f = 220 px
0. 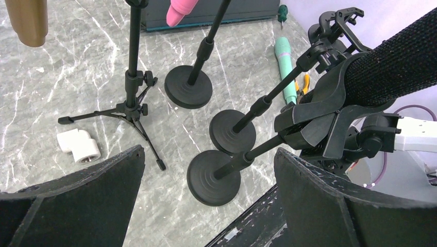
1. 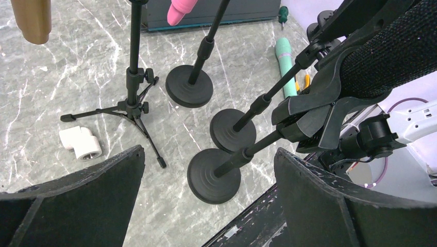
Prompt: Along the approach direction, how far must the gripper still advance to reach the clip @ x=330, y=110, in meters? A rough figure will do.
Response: The clip @ x=330, y=110: 0.03 m.

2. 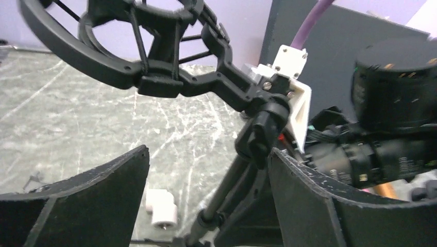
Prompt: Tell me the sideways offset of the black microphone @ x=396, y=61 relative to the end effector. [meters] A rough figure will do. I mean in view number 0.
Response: Something like 0.11 m right.

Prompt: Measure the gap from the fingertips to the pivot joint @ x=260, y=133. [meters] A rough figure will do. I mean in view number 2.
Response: It's 0.05 m.

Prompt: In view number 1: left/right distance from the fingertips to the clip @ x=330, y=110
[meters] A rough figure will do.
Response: Best guess: 0.09 m right.

